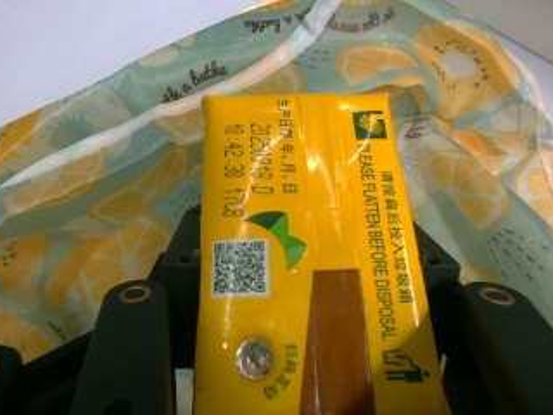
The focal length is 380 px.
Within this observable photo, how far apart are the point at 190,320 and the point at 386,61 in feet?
0.370

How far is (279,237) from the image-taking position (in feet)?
0.241

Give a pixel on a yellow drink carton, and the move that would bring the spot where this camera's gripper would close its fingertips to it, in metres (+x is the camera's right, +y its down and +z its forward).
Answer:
(299, 173), offset (0.001, -0.015, -0.034)

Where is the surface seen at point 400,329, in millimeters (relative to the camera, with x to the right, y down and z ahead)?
(22, 22, 68)

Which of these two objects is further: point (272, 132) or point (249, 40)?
point (249, 40)

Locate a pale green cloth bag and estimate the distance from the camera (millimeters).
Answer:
(50, 208), 116 millimeters

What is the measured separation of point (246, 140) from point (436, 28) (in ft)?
0.355

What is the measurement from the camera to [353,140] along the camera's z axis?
0.276ft

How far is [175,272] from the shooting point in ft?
0.246

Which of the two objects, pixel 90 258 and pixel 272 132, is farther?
pixel 90 258

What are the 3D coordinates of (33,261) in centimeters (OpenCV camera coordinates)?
(-10.0, 2.2, 14.9)

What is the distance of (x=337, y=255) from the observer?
0.239ft

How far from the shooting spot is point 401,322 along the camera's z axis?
6.9cm

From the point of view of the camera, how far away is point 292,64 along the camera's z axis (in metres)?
0.132

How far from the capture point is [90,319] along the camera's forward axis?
0.161 meters

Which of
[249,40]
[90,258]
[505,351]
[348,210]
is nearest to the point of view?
[505,351]

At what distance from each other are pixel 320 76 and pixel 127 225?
109mm

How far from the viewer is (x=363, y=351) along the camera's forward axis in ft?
0.216

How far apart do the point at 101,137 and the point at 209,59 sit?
4.7 centimetres
